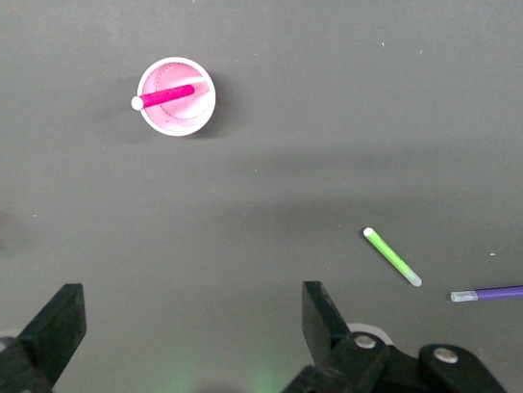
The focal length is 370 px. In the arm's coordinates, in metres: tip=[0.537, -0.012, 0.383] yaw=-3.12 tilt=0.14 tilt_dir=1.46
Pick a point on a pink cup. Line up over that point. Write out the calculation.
Pink cup: pixel (182, 116)
Where the gripper would land: (216, 147)
Offset right in the picture ≈ -0.046 m
Offset up in the picture ≈ 0.048 m
Picture right, in the arm's axes = (cos(yaw), sin(yaw)) = (cos(-3.12), sin(-3.12)) = (-1.000, -0.022)
Picture up, in the arm's axes = (-sin(yaw), cos(yaw)) = (0.022, -1.000)
Move = offset right × picture right + offset up × picture up = -0.046 × (-1.000, -0.022) + 0.048 × (0.022, -1.000) = (0.047, -0.047) m
New position = tip + move = (0.537, -0.012) + (0.047, -0.047) = (0.584, -0.059) m
Length of the move = √(0.047² + (-0.047)²) = 0.066 m
Already lined up (within 0.02 m)? 0.066 ≥ 0.02, so no
